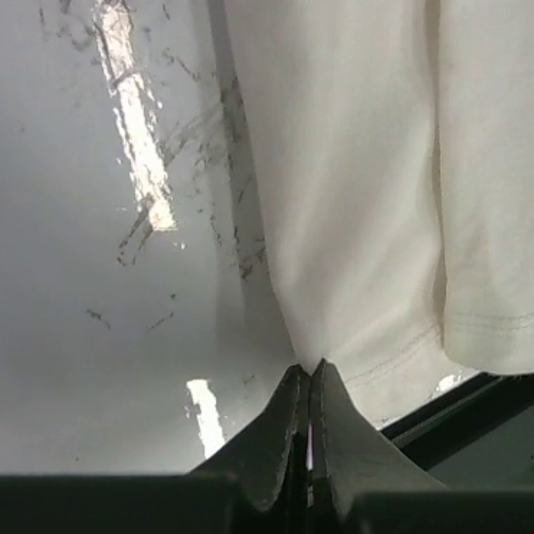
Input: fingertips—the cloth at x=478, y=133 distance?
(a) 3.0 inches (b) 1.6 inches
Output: (a) 3.0 inches
